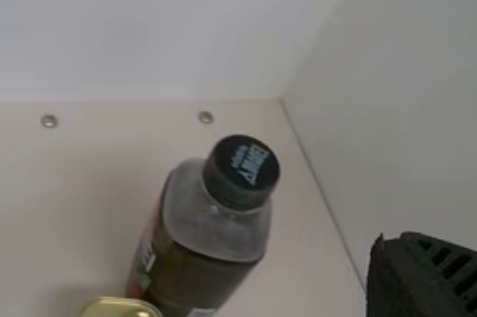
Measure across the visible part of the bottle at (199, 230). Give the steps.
Physical size ≈ 6.5 cm
Opposite edges: (156, 212), (261, 257)
Size in pixels = √((261 - 156)² + (257 - 212)²) = 114 px
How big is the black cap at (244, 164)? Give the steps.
Physical size ≈ 3.9 cm
Opposite edges: (225, 204), (257, 140)
Size in pixels = √((257 - 225)² + (204 - 140)²) = 72 px
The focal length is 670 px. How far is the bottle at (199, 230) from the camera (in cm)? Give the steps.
Depth = focal length × physical size / size in pixels = 670 × 6.5 / 114 = 38.2 cm
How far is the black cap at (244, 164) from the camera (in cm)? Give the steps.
Depth = focal length × physical size / size in pixels = 670 × 3.9 / 72 = 36.3 cm
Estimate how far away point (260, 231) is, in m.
0.374
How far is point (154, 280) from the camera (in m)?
0.407
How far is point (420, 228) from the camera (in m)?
0.485
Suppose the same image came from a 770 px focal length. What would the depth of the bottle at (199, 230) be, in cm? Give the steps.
Depth = focal length × physical size / size in pixels = 770 × 6.5 / 114 = 43.9 cm
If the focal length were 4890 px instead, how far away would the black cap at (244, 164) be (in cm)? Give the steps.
Depth = focal length × physical size / size in pixels = 4890 × 3.9 / 72 = 264.9 cm
